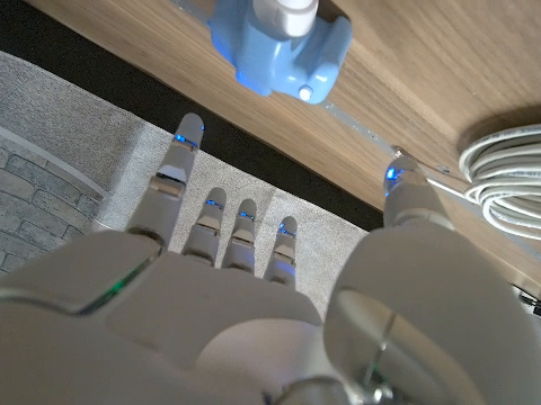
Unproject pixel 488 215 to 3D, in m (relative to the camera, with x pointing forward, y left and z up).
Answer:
(0.216, -0.200, -0.011)

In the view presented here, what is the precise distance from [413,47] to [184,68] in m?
0.28

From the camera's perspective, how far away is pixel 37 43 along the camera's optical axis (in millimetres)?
386

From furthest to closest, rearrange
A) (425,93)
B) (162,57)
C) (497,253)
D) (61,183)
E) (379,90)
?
(497,253)
(61,183)
(162,57)
(379,90)
(425,93)

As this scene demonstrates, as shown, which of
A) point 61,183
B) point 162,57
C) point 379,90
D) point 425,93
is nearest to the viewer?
point 425,93

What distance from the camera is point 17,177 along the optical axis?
1.198 feet

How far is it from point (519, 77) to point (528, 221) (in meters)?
0.15

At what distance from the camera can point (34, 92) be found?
35.3 cm

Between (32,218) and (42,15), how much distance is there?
0.890 feet

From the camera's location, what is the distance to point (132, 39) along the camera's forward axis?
335mm

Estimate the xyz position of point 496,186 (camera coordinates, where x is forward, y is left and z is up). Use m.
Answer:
(0.184, -0.176, 0.012)

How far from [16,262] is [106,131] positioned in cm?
21.2

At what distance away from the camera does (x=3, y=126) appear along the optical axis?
0.34 m

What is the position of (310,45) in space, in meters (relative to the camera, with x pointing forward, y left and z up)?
(0.146, -0.024, 0.085)

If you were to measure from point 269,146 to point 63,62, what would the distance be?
0.33 metres

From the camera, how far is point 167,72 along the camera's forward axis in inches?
15.02

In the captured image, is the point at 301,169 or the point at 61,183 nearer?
the point at 61,183

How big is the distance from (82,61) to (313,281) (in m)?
0.52

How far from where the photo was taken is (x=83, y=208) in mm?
389

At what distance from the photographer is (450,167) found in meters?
0.26

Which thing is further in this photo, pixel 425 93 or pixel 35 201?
pixel 35 201

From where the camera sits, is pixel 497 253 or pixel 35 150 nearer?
pixel 35 150

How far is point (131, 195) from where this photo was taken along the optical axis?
40.1 centimetres
